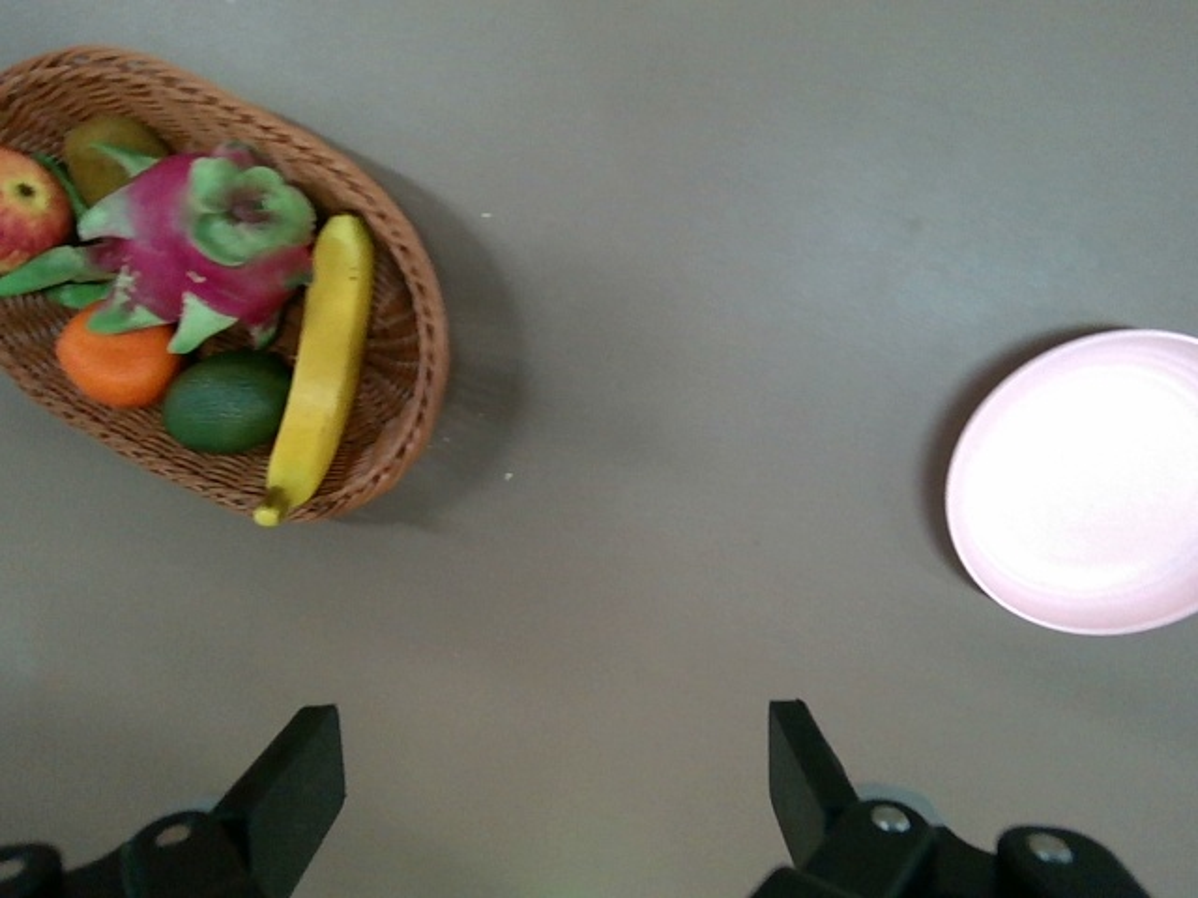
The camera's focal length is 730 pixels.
Query: Point to a banana.
Result: (322,367)
Query: At which pixel can you see the pink plate, and how far away, in metres?
Result: (1086,481), 0.459 m
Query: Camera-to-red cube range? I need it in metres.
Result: Not in this picture.
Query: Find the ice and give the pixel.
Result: Not in view.
